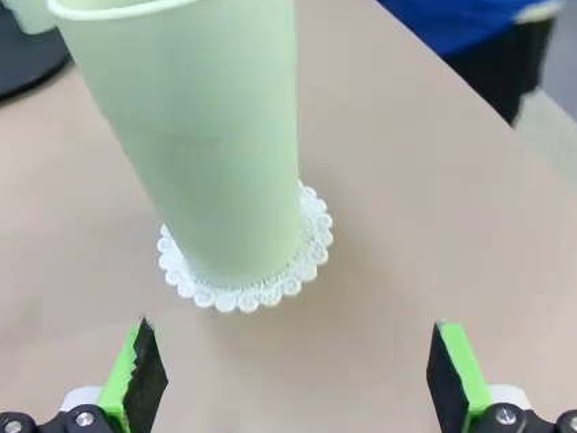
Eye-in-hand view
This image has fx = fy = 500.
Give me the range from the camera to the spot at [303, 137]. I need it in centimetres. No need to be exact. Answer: 32 centimetres
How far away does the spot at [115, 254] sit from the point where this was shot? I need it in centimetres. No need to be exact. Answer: 27 centimetres
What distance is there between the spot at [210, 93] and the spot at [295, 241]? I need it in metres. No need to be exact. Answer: 0.12 metres
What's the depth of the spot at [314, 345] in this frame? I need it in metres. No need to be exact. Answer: 0.23 metres
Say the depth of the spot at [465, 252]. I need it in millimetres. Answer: 251 millimetres
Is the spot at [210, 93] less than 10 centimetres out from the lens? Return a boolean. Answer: False
